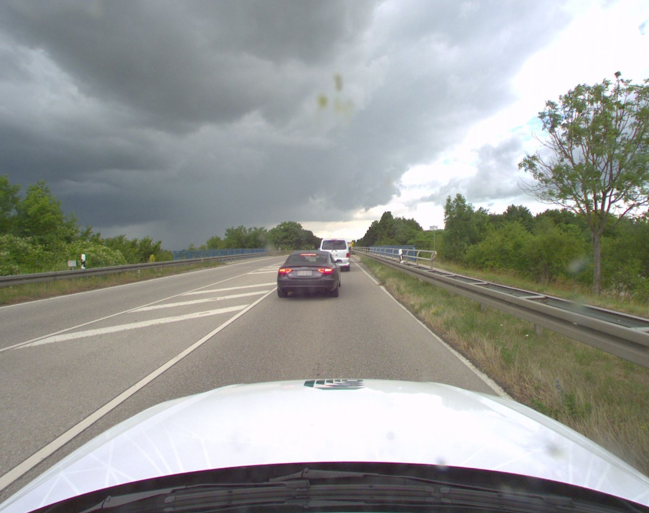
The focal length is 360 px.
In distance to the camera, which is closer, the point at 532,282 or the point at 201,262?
the point at 532,282

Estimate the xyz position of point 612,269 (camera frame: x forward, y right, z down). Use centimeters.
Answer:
(1109, 890, 41)

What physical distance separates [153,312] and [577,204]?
37.2 ft

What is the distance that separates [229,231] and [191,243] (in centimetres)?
599

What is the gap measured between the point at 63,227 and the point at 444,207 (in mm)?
23362

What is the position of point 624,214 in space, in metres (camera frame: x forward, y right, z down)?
(10.23, 8.61, -1.20)

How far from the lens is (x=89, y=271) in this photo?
14462 mm

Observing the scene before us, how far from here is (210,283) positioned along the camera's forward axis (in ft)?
51.3

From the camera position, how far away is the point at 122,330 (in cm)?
691

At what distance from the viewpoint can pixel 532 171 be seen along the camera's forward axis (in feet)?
39.8

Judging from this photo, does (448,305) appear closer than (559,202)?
Yes

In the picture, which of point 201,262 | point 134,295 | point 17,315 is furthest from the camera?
point 201,262

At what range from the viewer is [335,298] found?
10607 millimetres

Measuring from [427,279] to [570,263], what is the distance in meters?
7.82

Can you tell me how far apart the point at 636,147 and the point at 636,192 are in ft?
3.95

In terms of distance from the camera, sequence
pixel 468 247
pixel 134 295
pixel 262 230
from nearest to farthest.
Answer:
pixel 134 295 → pixel 468 247 → pixel 262 230

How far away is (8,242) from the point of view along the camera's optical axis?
1648 cm

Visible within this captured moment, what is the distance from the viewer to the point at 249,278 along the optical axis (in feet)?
57.7

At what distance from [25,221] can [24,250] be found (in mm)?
2093

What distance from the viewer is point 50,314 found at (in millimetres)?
8627

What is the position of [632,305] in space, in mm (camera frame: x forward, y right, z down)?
(7702, 6595, 1028)

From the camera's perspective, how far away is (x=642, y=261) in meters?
9.95

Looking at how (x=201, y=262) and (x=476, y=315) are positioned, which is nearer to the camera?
(x=476, y=315)
